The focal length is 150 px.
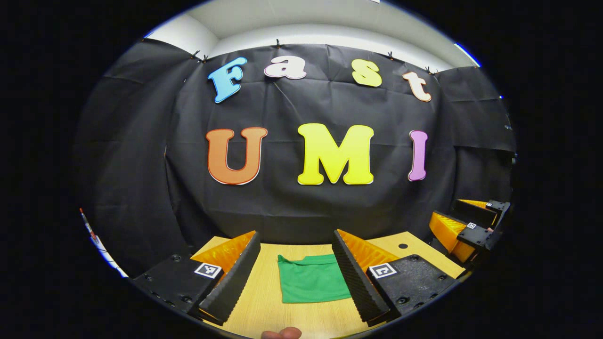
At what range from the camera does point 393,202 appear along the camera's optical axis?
605 millimetres

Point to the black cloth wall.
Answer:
[142,155]

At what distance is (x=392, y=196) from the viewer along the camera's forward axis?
600 mm

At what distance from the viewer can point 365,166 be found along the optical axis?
601 mm

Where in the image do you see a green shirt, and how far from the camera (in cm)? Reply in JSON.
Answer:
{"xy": [312, 278], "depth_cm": 38.4}

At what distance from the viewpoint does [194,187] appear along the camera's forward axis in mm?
603

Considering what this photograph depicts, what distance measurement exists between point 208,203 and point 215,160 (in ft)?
0.785

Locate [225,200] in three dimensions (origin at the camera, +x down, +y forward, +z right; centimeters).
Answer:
(14.2, 62.0, -33.8)

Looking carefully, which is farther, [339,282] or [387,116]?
[387,116]

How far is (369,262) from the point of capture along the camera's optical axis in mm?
79

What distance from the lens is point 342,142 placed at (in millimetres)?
602

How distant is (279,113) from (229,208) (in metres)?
0.542

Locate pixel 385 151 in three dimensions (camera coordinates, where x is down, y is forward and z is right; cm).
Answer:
(-10.9, 60.0, 38.9)

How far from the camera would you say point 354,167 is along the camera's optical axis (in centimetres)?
60.3

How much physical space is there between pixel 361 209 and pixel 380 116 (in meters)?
0.510

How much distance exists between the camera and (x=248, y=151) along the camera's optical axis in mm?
631

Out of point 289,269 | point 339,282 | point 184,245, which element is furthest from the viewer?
point 184,245

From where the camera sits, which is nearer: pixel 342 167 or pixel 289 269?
pixel 289 269

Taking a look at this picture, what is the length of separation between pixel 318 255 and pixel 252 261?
0.535 metres

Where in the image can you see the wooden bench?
[264, 301]
